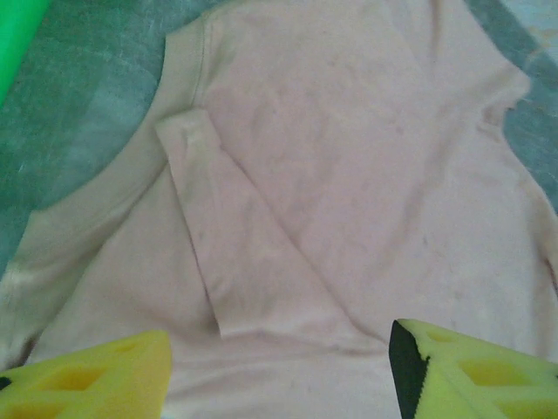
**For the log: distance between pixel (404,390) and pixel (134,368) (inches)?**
2.3 in

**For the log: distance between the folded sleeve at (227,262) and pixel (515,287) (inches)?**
13.9 in

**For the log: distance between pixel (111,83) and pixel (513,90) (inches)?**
15.1 in

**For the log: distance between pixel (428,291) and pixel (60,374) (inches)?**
13.1 in

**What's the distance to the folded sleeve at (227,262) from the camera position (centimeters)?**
24.4 cm

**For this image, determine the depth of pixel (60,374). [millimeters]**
67 mm

